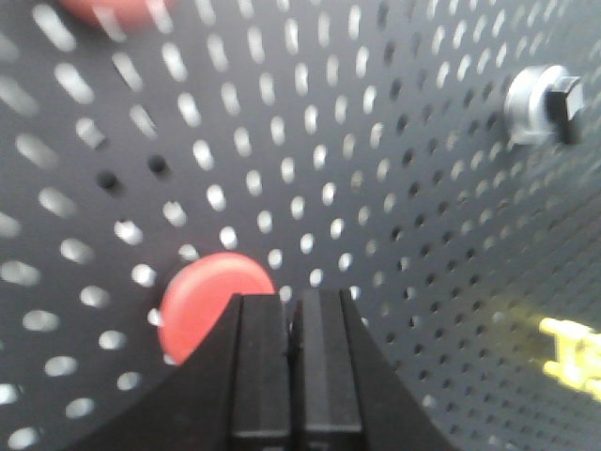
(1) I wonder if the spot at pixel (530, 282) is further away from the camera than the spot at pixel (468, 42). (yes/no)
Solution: Yes
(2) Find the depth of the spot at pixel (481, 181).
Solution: Approximately 252 millimeters
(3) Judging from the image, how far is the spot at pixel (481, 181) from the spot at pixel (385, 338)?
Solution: Approximately 100 millimeters
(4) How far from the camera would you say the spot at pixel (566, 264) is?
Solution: Approximately 316 millimeters
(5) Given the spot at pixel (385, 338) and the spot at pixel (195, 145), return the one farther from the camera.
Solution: The spot at pixel (385, 338)
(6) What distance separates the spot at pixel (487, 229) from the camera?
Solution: Approximately 260 millimeters
